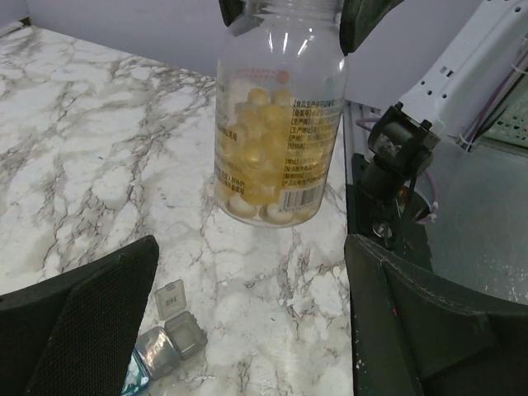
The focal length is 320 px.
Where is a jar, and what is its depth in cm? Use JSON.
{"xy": [281, 82], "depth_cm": 10.6}
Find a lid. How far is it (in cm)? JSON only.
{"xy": [171, 301], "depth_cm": 29.8}
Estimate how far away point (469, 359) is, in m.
0.061
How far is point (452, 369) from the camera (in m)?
0.066
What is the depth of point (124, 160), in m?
0.467
